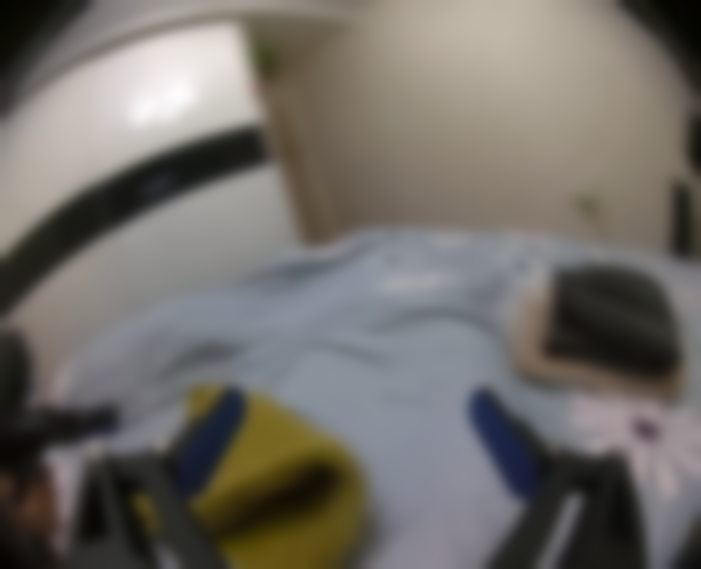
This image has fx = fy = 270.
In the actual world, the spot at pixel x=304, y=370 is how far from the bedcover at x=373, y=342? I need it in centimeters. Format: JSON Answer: {"result_cm": 9.3}
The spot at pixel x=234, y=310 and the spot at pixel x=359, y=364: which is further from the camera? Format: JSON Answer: {"result": "spot at pixel x=234, y=310"}
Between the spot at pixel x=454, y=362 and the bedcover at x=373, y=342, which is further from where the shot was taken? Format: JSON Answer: {"result": "bedcover at x=373, y=342"}
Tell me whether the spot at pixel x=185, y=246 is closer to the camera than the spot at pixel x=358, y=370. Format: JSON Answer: {"result": false}
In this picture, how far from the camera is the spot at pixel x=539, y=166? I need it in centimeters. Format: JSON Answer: {"result_cm": 111.0}
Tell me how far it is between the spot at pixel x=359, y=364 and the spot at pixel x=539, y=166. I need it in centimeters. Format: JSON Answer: {"result_cm": 156.9}
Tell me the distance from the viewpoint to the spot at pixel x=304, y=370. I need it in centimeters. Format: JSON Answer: {"result_cm": 32.9}
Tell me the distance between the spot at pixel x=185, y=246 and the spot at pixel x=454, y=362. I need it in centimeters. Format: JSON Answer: {"result_cm": 129.6}
